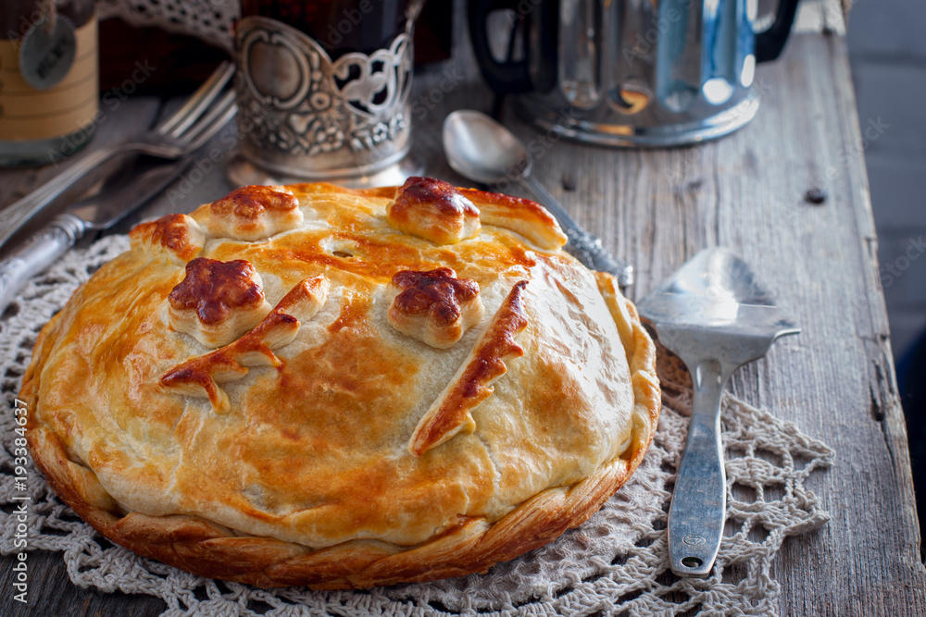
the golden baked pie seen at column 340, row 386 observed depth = 51.0 centimetres
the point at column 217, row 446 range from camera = 50.4 centimetres
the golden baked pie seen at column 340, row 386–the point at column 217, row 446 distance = 5.3 centimetres
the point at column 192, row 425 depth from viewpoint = 50.9 centimetres
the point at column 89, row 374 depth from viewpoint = 54.1 centimetres
